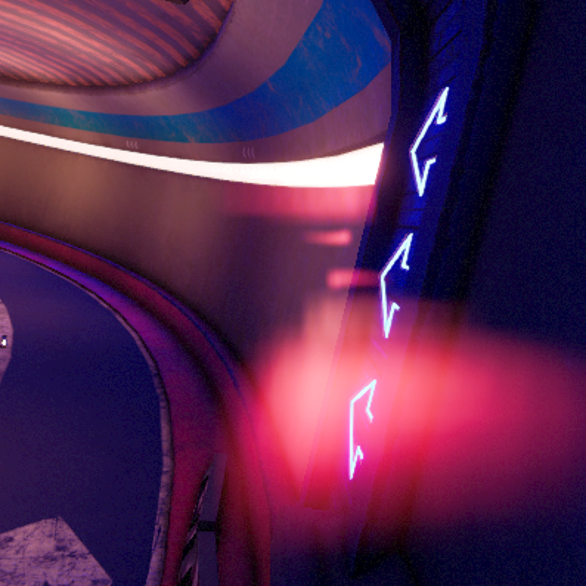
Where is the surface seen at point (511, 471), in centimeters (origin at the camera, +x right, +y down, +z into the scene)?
(107, 86, 227)

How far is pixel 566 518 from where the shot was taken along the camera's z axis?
186 cm

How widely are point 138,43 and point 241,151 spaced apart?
5.54m

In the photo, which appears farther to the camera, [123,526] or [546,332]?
[123,526]

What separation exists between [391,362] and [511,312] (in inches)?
46.5

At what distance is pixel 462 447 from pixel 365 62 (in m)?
6.69

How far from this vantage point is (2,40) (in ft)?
80.1

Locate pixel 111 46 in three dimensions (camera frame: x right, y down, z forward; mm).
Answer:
(-7460, -10366, 19838)

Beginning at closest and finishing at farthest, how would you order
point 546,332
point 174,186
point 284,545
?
1. point 546,332
2. point 284,545
3. point 174,186

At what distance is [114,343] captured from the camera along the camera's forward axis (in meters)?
20.9

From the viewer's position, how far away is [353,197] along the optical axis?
9480 mm

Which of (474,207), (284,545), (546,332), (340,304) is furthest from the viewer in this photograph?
(340,304)

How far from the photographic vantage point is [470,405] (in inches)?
110

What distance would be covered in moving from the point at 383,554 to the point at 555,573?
5.98ft

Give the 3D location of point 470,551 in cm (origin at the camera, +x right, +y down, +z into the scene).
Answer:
(95, 135, 252)

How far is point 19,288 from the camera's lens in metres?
26.1

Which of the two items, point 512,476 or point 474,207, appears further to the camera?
point 474,207

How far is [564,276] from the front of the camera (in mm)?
2104

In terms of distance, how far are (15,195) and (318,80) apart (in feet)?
115

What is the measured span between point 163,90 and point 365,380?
2014 centimetres

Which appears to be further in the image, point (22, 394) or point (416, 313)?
point (22, 394)

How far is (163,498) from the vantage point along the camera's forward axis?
11399 millimetres

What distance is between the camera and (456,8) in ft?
13.0
